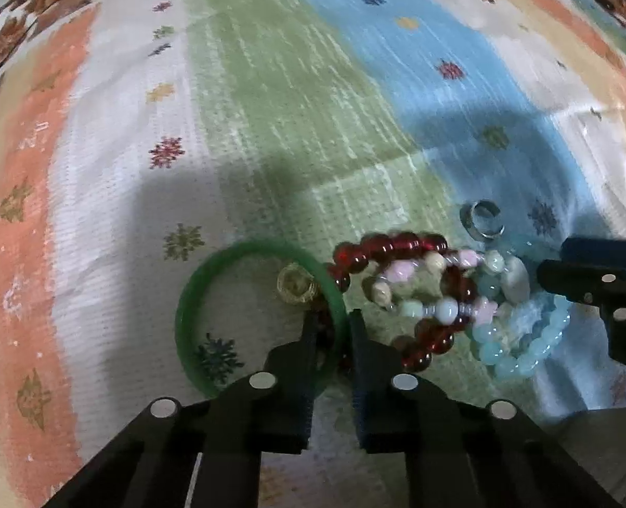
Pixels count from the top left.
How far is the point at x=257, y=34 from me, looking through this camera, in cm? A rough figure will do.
20 cm.
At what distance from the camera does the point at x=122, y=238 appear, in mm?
146 mm.
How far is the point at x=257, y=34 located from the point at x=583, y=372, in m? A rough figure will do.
0.31 m.
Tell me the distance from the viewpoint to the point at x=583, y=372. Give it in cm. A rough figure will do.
12 cm.
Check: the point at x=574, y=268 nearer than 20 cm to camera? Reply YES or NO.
YES.
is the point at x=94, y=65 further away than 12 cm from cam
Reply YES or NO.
YES.
